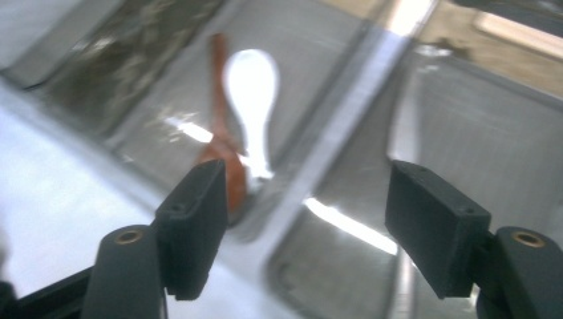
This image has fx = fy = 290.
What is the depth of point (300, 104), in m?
0.26
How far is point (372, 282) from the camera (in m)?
0.20
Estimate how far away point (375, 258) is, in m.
0.21
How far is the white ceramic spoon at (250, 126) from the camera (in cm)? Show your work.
Physical span ≈ 12.3 cm
Edges: (250, 49), (250, 192)
Span in the image = 192 - 49 = 143 px
Depth = focal length × physical span / span in the image = 290 × 12.3 / 143 = 24.9 cm
